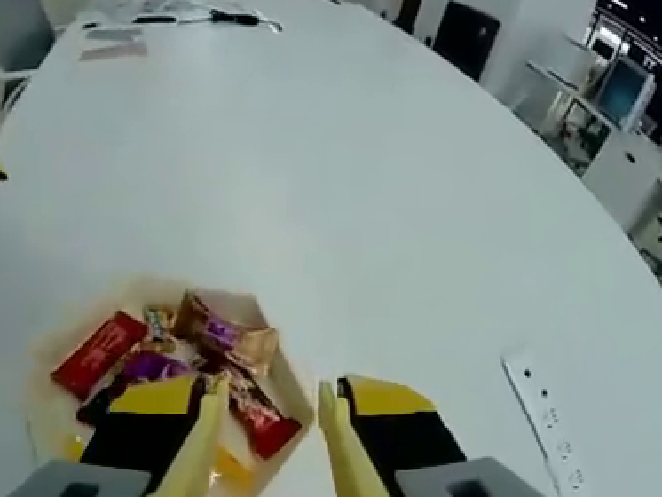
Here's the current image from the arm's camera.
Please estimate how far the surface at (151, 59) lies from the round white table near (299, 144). I get 38.9 centimetres.
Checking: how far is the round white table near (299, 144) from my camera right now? About 53.2 centimetres from the camera.
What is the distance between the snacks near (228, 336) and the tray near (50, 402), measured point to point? 15.6 centimetres or so.
